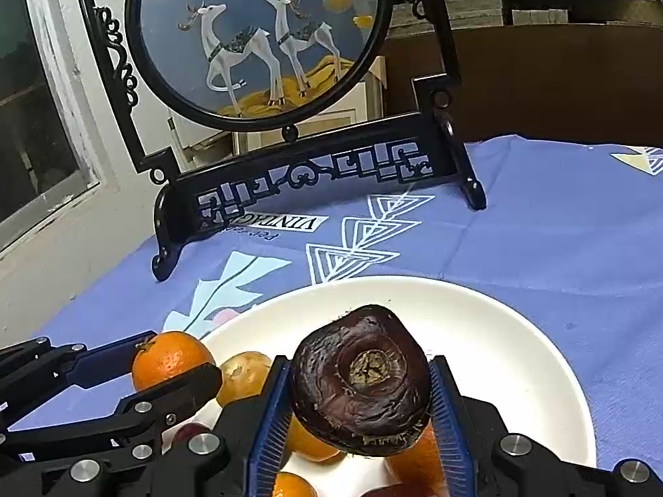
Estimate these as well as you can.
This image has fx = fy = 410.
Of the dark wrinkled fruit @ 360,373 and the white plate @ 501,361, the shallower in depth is the dark wrinkled fruit.
